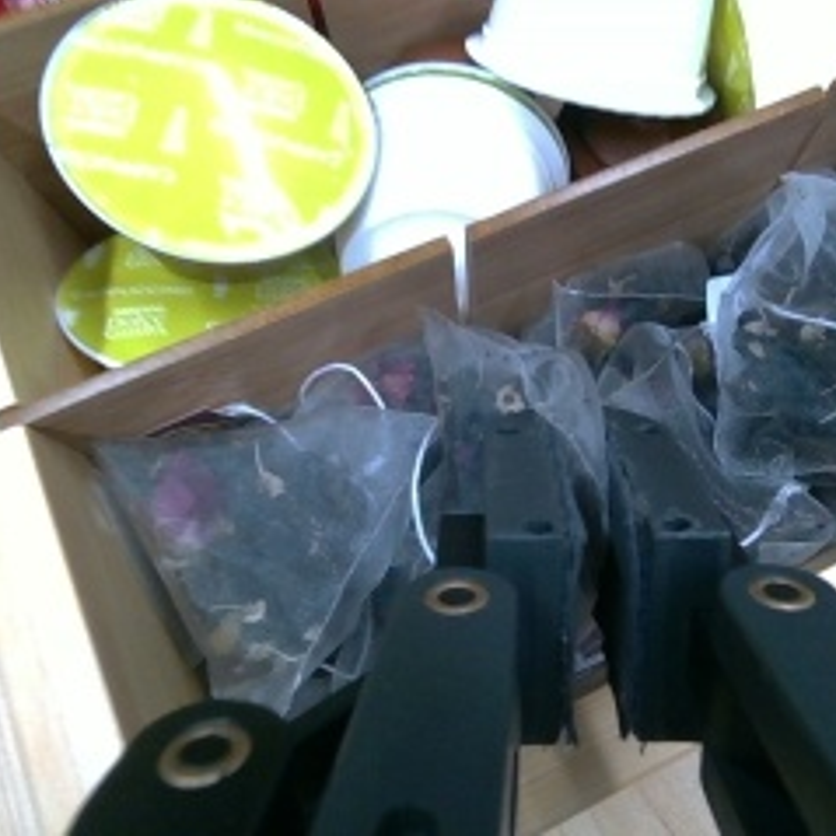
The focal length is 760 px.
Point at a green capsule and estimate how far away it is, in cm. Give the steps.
Location: (208, 124)
Endpoints: (43, 131), (376, 131)
Size in the image = 376 - 43 = 333 px
Physical size ≈ 5.3 cm
Distance = focal length · physical size / size in the image = 760 · 5.3 / 333 = 12.1 cm
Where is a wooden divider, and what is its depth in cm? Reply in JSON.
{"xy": [606, 208], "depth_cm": 12.5}
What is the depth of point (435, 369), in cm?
11.9
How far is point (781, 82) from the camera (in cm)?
13.9
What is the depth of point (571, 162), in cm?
16.0
